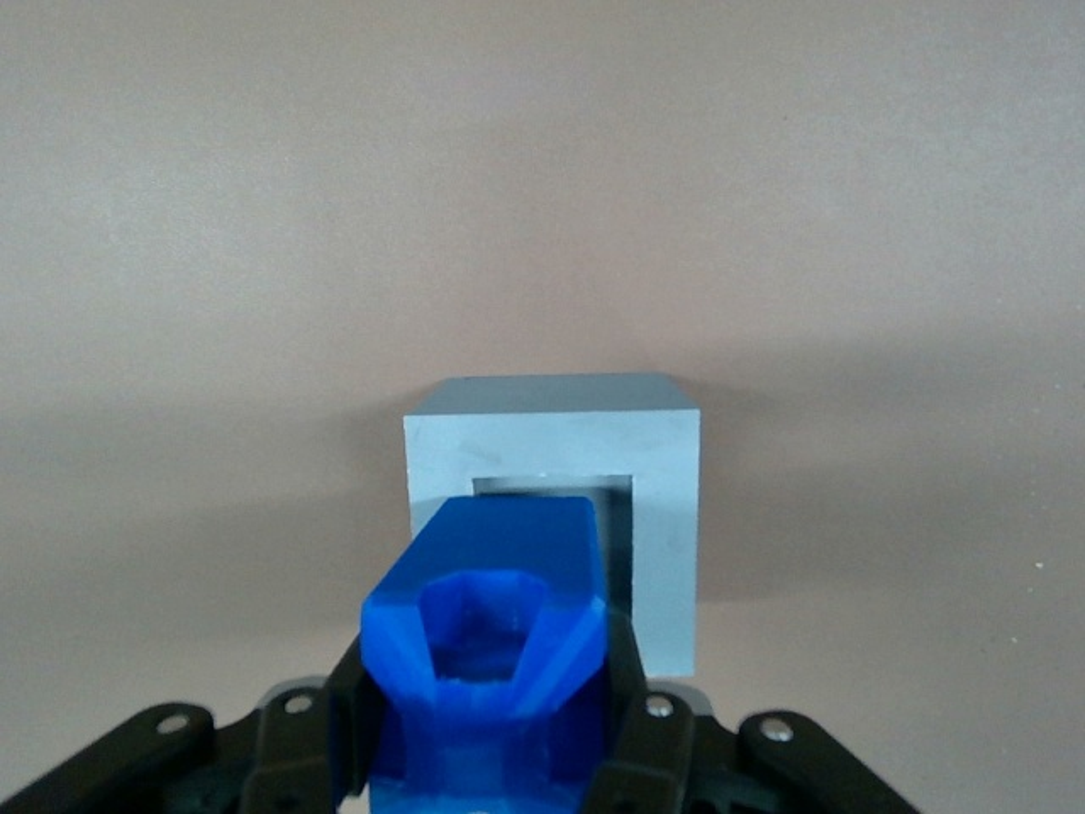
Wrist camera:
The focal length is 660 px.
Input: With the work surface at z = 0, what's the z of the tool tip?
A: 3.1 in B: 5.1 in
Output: B
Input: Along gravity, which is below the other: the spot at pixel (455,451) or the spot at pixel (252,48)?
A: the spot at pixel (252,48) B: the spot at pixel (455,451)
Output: A
